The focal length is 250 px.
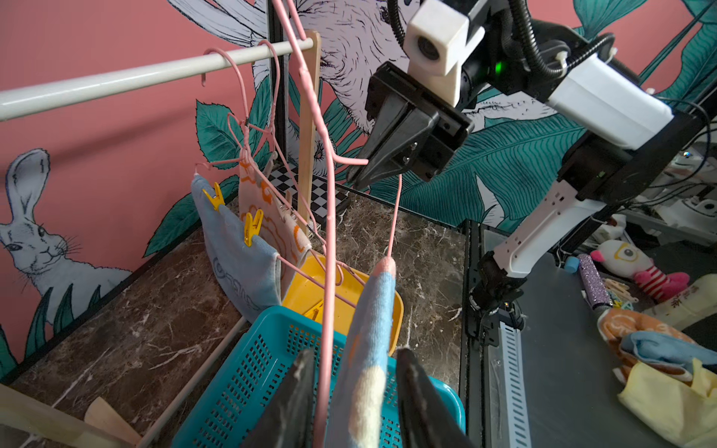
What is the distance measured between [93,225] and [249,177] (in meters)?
0.310

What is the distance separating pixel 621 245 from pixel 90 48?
135.7 cm

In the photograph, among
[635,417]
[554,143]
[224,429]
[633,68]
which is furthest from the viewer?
[554,143]

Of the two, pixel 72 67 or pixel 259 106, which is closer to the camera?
pixel 72 67

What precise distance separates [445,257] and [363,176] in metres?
0.607

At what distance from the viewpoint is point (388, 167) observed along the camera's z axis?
248mm

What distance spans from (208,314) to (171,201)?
0.289m

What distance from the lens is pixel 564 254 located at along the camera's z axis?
0.796 meters

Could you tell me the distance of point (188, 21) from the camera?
530mm

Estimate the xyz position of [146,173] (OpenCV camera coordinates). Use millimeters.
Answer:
(-446, -89, 545)

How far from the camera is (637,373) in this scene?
504mm

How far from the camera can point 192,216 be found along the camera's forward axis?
69.6cm

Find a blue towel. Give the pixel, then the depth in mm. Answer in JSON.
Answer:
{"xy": [232, 256], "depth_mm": 436}

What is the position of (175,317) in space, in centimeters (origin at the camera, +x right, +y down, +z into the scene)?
(-35.5, 18.9, 50.4)

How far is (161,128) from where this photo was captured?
1.799 ft

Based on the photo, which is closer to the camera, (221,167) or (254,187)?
(254,187)

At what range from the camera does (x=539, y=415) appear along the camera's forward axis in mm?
484

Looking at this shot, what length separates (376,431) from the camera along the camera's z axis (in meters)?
0.079
